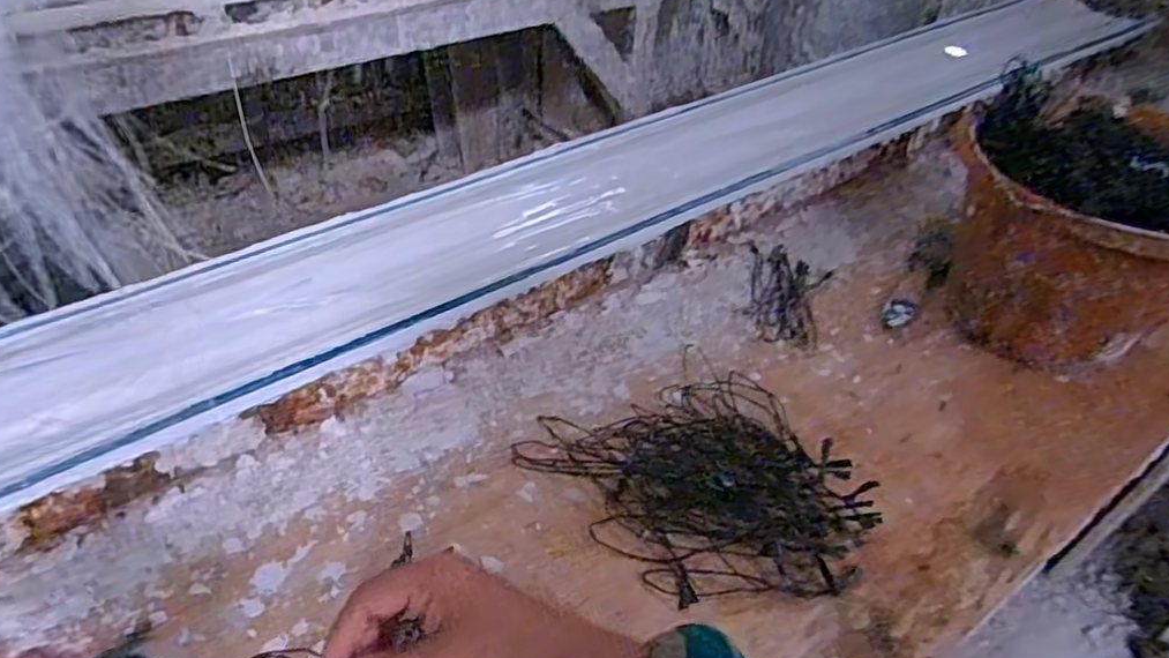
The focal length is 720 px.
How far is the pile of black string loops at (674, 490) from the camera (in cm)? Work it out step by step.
Edges: (510, 449), (881, 523)
True span ≈ 27.9 cm
Apparent span = √((881 - 510)² + (523 - 449)²) = 378 px
Depth = focal length × true span / apparent span = 720 × 27.9 / 378 = 53.1 cm
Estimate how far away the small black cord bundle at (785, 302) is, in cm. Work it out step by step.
Edges: (780, 244), (781, 342)
True span ≈ 9.7 cm
Apparent span = √((781 - 780)² + (342 - 244)²) = 98 px
Depth = focal length × true span / apparent span = 720 × 9.7 / 98 = 71.3 cm
